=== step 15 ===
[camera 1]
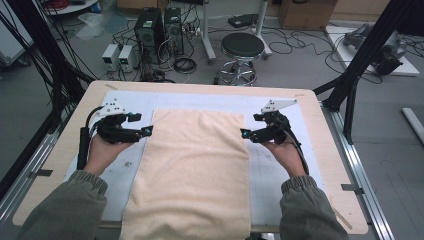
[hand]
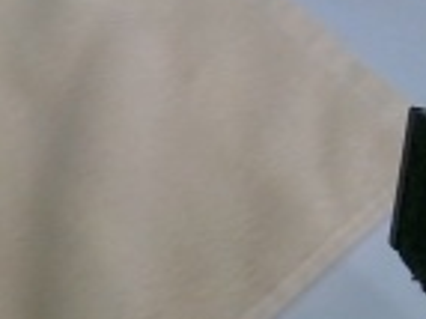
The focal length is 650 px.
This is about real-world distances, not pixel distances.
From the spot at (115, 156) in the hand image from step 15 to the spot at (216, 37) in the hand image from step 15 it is 7.2 cm.
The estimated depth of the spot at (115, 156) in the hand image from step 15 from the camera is 23.2 cm.
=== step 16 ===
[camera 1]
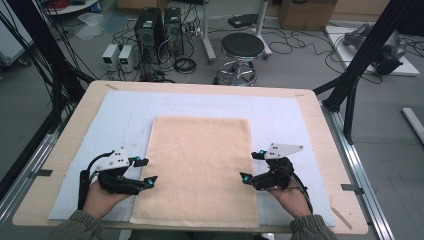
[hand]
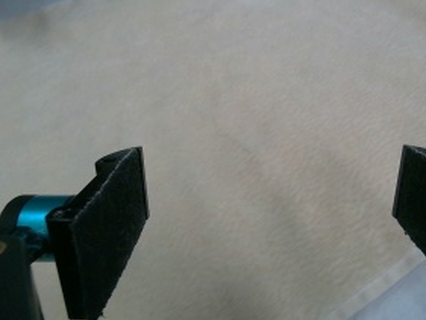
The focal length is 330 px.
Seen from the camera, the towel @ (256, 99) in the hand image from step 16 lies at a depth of 21.9 cm.
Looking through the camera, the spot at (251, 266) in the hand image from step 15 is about 21.7 cm away.
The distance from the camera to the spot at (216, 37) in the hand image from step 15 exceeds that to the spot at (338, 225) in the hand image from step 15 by 4.0 cm.
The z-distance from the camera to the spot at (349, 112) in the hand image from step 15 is 25.7 cm.
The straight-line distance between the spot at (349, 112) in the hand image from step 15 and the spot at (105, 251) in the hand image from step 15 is 10.9 cm.
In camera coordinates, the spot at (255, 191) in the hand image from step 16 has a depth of 17.6 cm.
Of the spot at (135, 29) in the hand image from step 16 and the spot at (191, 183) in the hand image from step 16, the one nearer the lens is the spot at (191, 183) in the hand image from step 16.
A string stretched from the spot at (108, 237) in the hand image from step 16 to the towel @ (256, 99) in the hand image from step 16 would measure 16.0 cm.
